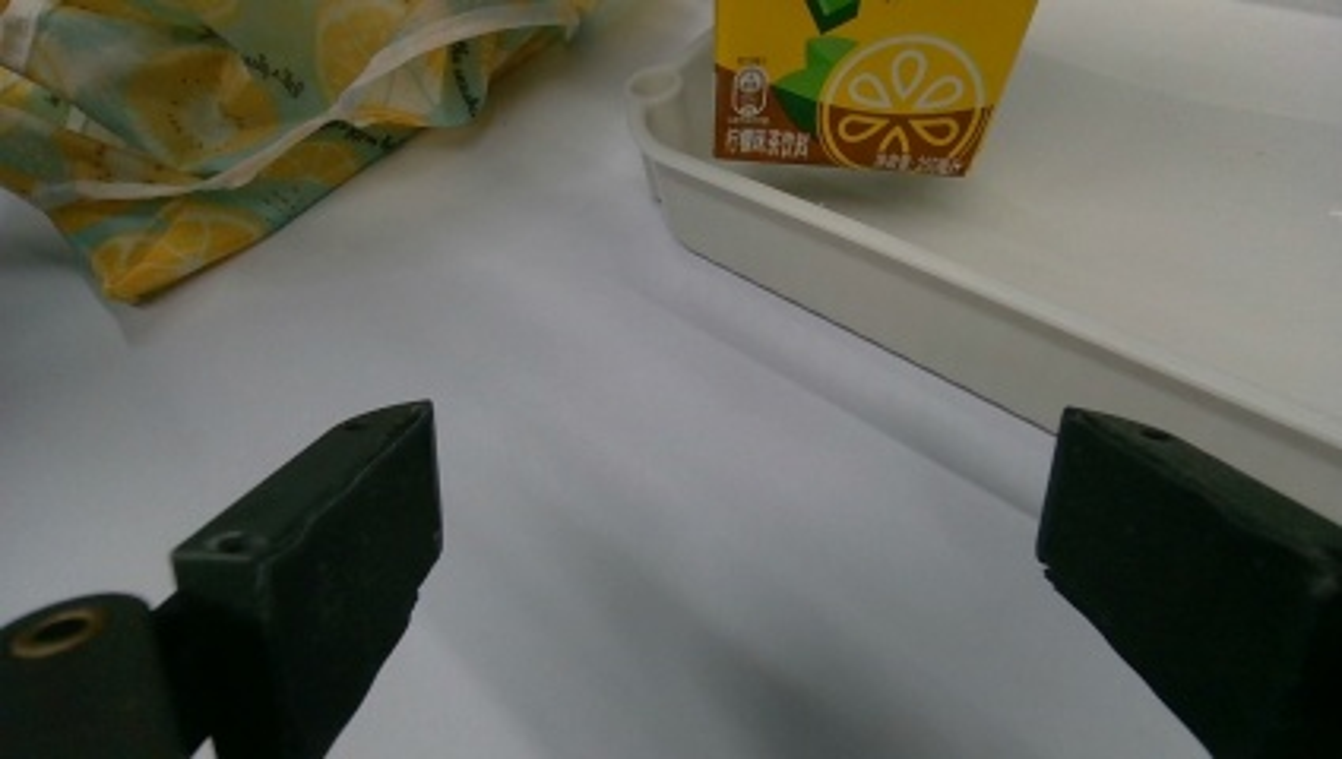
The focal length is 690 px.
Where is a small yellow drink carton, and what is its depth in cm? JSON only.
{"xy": [859, 80], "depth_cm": 15.4}
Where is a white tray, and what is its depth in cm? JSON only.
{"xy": [1106, 276], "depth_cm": 17.2}
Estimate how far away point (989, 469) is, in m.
0.150
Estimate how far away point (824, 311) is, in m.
0.176
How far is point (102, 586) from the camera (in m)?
0.173
